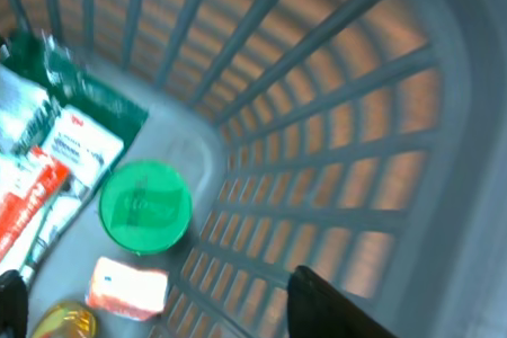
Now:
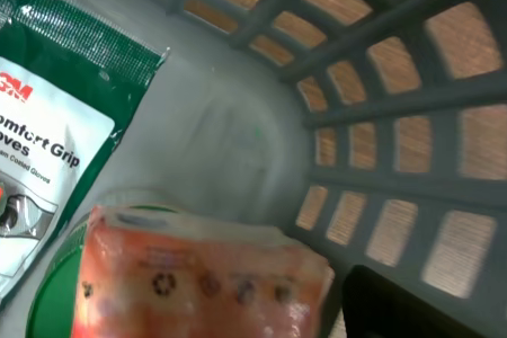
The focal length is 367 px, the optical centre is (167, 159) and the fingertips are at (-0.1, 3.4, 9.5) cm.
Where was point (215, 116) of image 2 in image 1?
[177, 145]
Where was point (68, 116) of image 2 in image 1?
[100, 137]
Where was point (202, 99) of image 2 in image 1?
[171, 135]
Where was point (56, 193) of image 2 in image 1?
[91, 177]
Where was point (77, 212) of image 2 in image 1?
[100, 188]
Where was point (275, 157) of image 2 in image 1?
[208, 168]
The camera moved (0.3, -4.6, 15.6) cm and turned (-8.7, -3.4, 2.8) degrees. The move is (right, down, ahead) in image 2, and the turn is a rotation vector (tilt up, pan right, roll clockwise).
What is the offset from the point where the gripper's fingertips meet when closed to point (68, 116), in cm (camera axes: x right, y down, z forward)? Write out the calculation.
Same point in image 1: (100, 137)
Lens distortion: small
Without the rotation = (100, 137) rotated by (8.7, 3.4, -2.8) degrees = (119, 83)
Disparity in x = 119 - 68 = 51 px
Pixels from centre = 119 - 167 = -48 px
Depth = (focal length · move right - pixels from centre · move ahead) / disparity = (367 · 0.3 - (-48) · 15.6) / 51 = (110.1 - (-748.8)) / 51 = 858.9 / 51 = 16.8 cm
Right of the camera = (x - centre x) · depth / focal length = (68 - 167) · 16.8 / 367 = -4.5 cm
Down from the camera = (y - centre y) · depth / focal length = (116 - 159) · 16.8 / 367 = -2.0 cm
From the fingertips = (right, down, depth) - fingertips = (-4.5, -2.0, 16.8) - (-0.1, 3.4, 9.5) = (-4.4, -5.4, 7.3) cm
Between the fingers? no
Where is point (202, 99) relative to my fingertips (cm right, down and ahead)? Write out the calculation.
Same point in image 1: (171, 135)
Lens distortion: small
Without the rotation = (171, 135) rotated by (8.7, 3.4, -2.8) degrees = (191, 77)
Disparity in y = 77 - 99 = -22 px
Pixels from centre = 77 - 159 = -82 px
Depth = (focal length · move down - pixels from centre · move ahead) / disparity = (367 · (-4.6) - (-82) · 15.6) / (-22) = (-1688.2 - (-1279.2)) / (-22) = -409 / (-22) = 18.6 cm
Right of the camera = (x - centre x) · depth / focal length = (202 - 167) · 18.6 / 367 = 1.8 cm
Down from the camera = (y - centre y) · depth / focal length = (99 - 159) · 18.6 / 367 = -3.0 cm
From the fingertips = (right, down, depth) - fingertips = (1.8, -3.0, 18.6) - (-0.1, 3.4, 9.5) = (1.9, -6.4, 9.1) cm
Between the fingers? no
